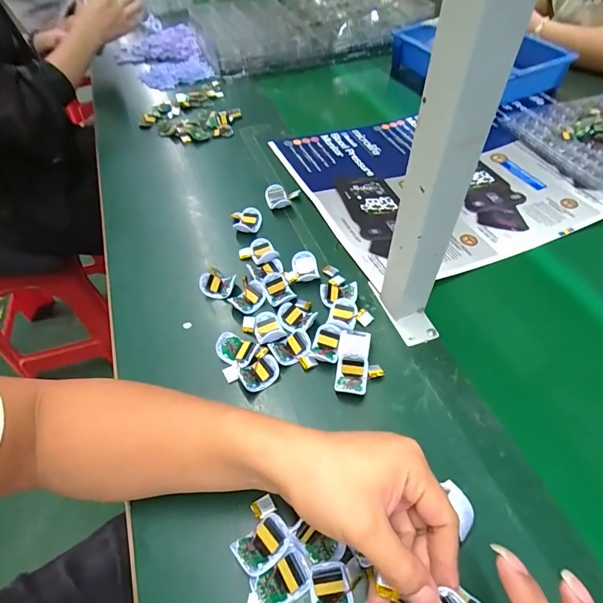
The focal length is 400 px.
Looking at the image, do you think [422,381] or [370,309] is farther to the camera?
[370,309]

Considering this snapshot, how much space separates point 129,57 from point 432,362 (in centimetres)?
102.2

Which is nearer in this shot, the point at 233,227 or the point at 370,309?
the point at 370,309

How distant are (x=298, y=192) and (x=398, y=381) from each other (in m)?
0.325

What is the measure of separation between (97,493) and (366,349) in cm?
26.5

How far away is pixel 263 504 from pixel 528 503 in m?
0.217

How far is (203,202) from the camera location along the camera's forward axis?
602 mm

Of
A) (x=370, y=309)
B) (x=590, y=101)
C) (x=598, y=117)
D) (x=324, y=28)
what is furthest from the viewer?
(x=324, y=28)

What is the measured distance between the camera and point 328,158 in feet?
2.192

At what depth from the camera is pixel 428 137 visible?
0.956 ft

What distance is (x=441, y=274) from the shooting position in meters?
0.491

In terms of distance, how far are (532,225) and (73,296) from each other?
3.350 ft

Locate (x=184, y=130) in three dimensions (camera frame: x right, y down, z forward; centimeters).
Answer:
(-20.8, -30.4, 71.4)

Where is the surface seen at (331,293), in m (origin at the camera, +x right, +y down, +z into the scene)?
(0.035, -0.009, 0.464)

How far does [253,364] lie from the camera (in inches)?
16.24

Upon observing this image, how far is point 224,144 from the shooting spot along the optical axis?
710 millimetres

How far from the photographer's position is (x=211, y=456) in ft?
0.928

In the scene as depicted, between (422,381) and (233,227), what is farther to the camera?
(233,227)

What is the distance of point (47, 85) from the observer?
646 mm

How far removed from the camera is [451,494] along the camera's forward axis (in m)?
0.323

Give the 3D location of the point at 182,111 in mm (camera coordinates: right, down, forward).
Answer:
(-227, -363, 766)

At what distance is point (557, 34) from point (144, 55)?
91.2cm

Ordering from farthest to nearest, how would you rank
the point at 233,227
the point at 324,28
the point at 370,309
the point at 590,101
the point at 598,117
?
the point at 324,28 > the point at 590,101 > the point at 598,117 > the point at 233,227 > the point at 370,309
